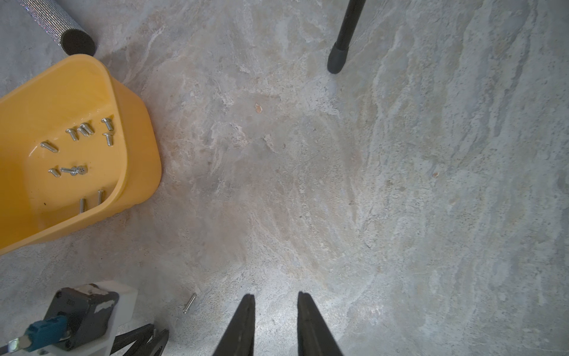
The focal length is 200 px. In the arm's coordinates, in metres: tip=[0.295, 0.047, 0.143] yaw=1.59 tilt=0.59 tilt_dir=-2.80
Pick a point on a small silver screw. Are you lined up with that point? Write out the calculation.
Small silver screw: pixel (84, 125)
Where the gripper would land: (302, 248)
Offset right in the picture ~ -0.307 m
Offset up in the picture ~ 0.149 m
Picture right, in the arm's axes = (cos(yaw), sin(yaw)) = (cos(1.59), sin(1.59)) = (-0.019, 1.000)
Picture up, in the arm's axes = (-sin(yaw), cos(yaw)) = (-1.000, -0.019)
Move = offset right * picture right + offset up * picture up = -0.307 * (-0.019, 1.000) + 0.149 * (-1.000, -0.019) = (-0.143, -0.310) m
New position = tip + move = (0.295, 0.047) + (-0.143, -0.310) = (0.152, -0.263) m
Distance to move = sqrt((-0.143)**2 + (-0.310)**2) = 0.341 m
Lined up (within 0.02 m)? 0.341 >= 0.02, so no
